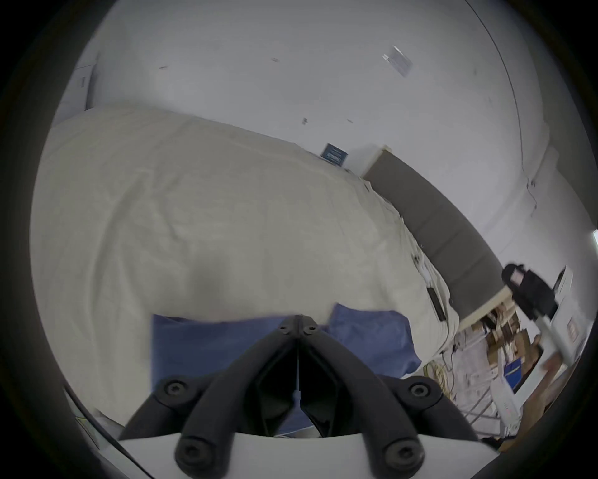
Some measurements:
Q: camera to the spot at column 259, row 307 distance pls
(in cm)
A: 25
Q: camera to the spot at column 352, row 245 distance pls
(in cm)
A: 48
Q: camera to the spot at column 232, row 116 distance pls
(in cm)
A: 84
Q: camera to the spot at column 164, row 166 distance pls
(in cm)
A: 32
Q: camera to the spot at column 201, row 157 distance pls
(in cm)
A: 42
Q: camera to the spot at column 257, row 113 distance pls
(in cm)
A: 86
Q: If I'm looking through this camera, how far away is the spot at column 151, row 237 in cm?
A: 22
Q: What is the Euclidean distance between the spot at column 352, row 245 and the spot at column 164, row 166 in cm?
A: 54
